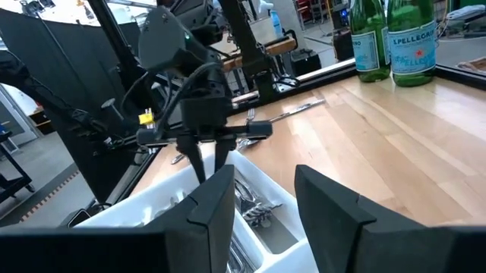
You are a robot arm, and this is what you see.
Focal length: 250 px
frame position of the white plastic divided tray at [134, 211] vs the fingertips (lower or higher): lower
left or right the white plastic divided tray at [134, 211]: left
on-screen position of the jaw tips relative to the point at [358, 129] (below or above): below
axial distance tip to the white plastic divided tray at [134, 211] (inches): 10.0
